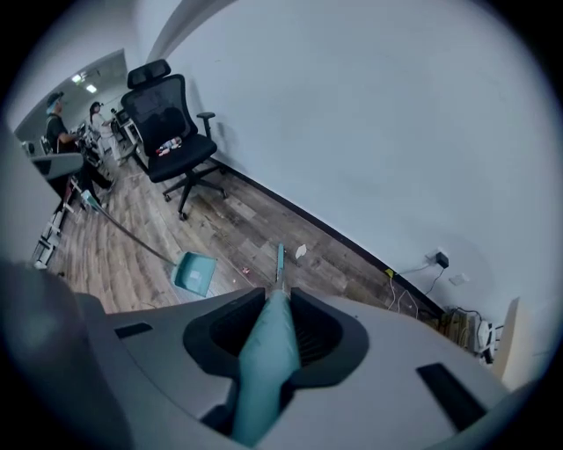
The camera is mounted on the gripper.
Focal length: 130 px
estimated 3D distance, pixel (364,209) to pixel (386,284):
58.1 centimetres
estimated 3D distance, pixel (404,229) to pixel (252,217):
95.5 centimetres
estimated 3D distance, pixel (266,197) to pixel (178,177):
113.8 centimetres
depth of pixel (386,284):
72.4 centimetres
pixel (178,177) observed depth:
127.5 centimetres
